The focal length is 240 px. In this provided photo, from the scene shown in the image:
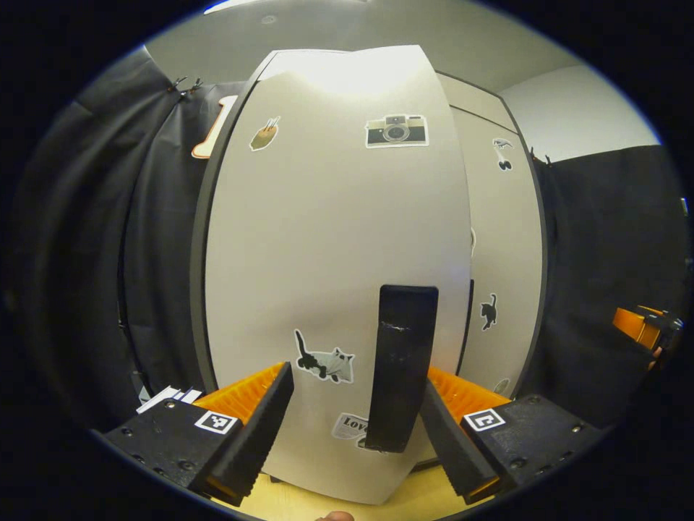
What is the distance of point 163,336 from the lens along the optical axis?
18.67 inches

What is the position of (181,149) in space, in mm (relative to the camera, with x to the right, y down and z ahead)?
(-492, -378, 479)

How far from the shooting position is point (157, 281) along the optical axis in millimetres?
474

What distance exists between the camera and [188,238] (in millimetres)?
501

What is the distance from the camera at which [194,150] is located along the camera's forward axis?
48.3 centimetres

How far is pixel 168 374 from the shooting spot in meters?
0.465

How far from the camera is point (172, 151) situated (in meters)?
0.470

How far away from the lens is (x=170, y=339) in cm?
48.7

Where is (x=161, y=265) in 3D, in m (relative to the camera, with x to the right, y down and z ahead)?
(-0.502, 0.012, 0.480)

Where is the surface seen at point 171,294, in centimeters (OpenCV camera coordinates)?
(-47.7, 10.1, 49.2)

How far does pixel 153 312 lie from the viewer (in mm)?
459

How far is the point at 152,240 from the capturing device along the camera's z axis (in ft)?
1.513

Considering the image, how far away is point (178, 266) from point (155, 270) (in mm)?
76
